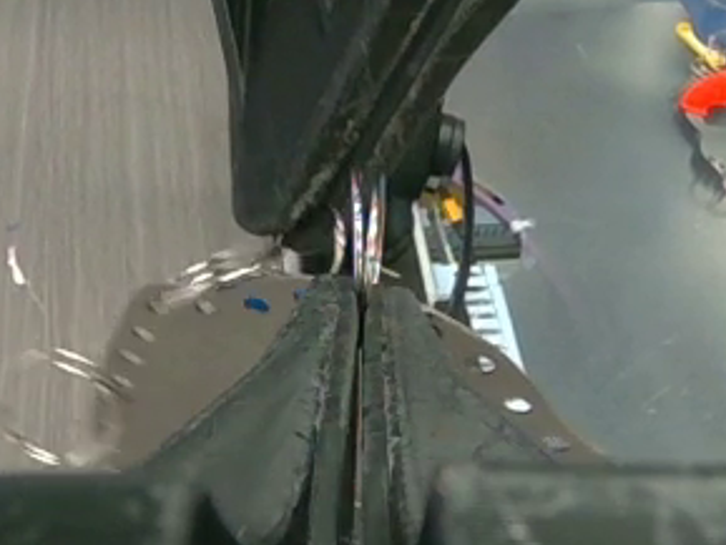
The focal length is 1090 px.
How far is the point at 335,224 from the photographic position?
0.176 m

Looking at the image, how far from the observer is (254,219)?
6.88 inches

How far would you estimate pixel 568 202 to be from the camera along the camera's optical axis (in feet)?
2.303

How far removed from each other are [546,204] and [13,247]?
328 millimetres

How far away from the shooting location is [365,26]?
0.156 meters

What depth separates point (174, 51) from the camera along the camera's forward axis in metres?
0.745

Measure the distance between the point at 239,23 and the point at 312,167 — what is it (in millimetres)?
31

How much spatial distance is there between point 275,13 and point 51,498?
147 mm

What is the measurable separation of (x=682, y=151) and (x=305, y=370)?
2.233 ft

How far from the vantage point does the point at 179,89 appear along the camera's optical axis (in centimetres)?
72.3

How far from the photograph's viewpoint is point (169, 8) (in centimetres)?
77.1

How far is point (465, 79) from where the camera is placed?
0.762 meters

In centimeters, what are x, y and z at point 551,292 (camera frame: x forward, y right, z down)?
(65.5, 11.3, 1.1)

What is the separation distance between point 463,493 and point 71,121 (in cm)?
69.4

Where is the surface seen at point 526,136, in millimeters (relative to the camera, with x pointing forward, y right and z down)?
(734, 111, -93)

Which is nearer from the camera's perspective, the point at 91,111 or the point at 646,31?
the point at 91,111

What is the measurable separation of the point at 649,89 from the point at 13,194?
444 millimetres

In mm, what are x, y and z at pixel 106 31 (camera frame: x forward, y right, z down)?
(748, -179, -169)

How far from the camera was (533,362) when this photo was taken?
24.59 inches
